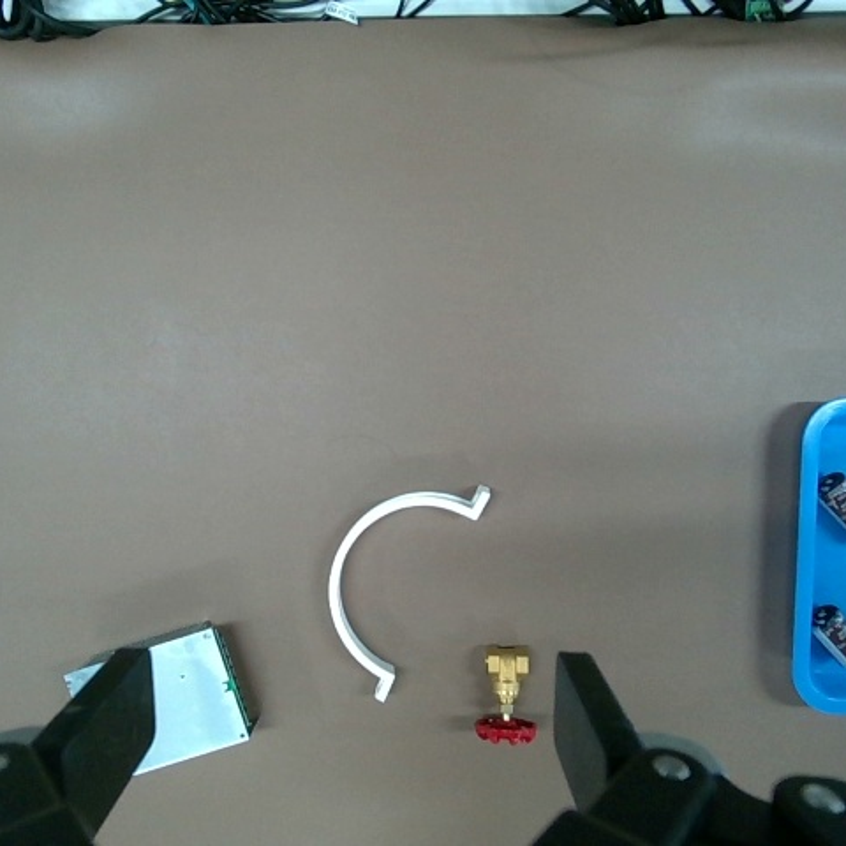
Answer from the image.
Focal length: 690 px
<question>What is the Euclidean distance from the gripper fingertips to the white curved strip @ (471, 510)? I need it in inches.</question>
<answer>Close to 16.0 inches.</answer>
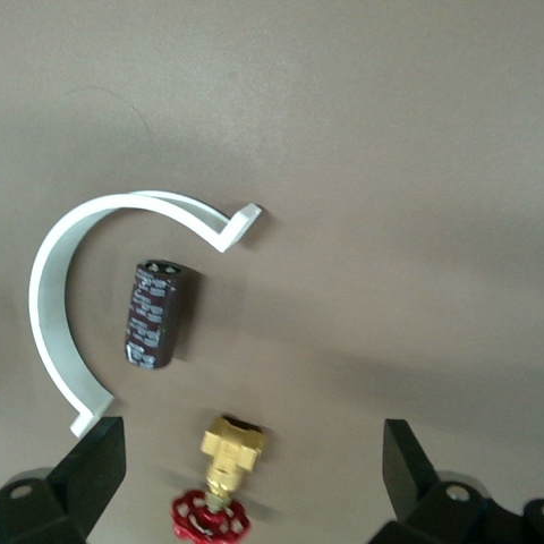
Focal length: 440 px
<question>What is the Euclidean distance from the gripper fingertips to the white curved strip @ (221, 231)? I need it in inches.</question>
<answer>Close to 4.6 inches.</answer>
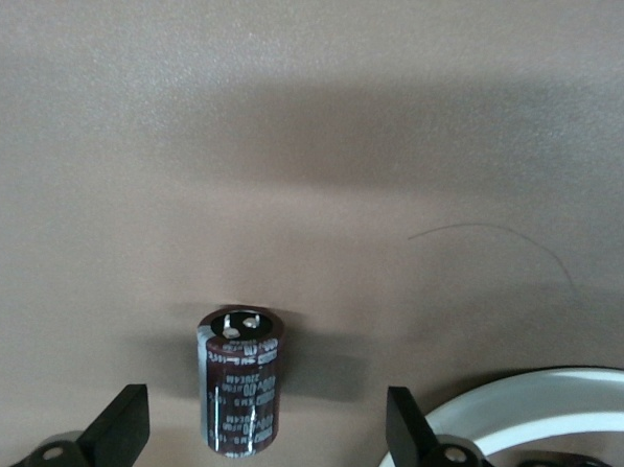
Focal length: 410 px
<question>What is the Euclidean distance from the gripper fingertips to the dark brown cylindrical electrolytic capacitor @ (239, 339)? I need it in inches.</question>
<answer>Close to 1.8 inches.</answer>
